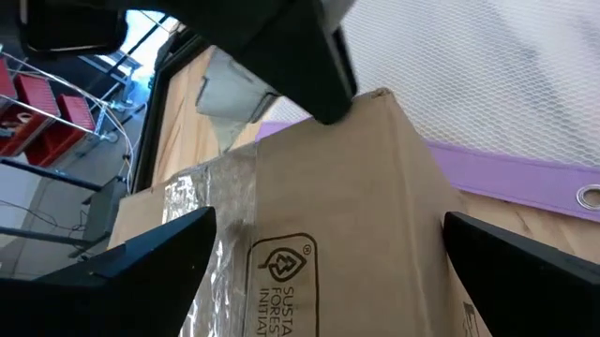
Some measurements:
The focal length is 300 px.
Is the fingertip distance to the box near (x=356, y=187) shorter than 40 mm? Yes.
